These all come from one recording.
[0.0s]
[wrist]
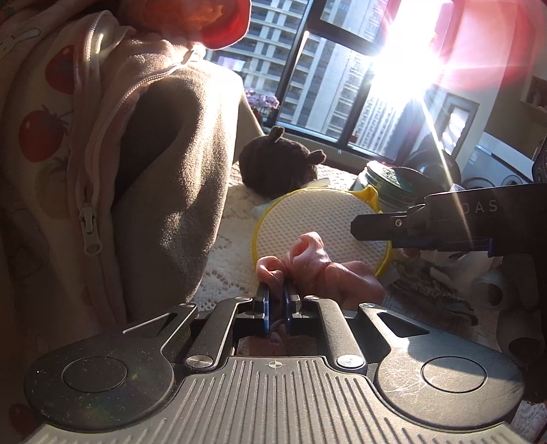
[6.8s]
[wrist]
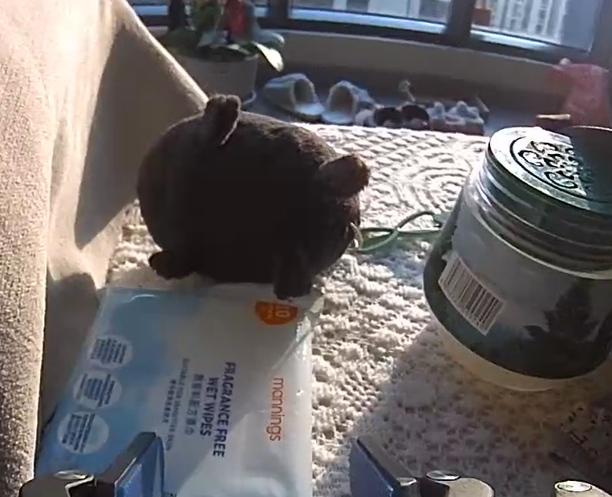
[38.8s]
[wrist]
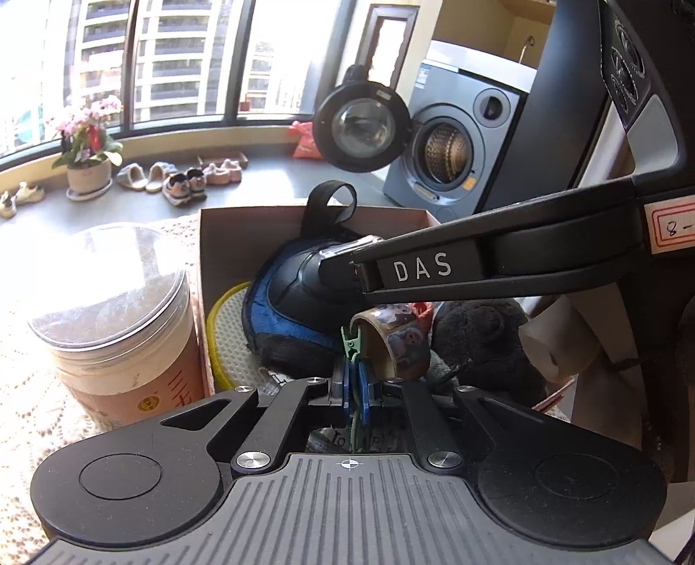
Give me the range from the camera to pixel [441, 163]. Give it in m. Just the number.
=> 1.56
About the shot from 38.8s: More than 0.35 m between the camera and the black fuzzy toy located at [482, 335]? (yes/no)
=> No.
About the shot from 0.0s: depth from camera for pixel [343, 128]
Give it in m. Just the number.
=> 2.17
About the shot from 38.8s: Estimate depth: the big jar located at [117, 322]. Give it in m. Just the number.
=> 0.08
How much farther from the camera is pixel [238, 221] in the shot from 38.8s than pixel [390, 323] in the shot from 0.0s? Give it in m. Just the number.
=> 0.14
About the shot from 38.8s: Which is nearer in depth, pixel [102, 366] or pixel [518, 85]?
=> pixel [102, 366]
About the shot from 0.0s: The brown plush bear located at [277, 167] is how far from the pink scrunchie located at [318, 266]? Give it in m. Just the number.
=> 0.15
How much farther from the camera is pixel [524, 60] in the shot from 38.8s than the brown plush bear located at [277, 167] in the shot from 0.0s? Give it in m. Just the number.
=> 1.11
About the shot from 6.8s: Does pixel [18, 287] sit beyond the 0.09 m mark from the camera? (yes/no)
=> Yes.
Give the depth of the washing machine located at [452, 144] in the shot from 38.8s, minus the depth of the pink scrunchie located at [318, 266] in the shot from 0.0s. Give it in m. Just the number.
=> 1.34
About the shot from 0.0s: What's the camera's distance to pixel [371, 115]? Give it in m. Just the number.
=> 2.16
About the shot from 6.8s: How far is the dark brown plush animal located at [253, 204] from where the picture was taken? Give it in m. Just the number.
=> 0.22
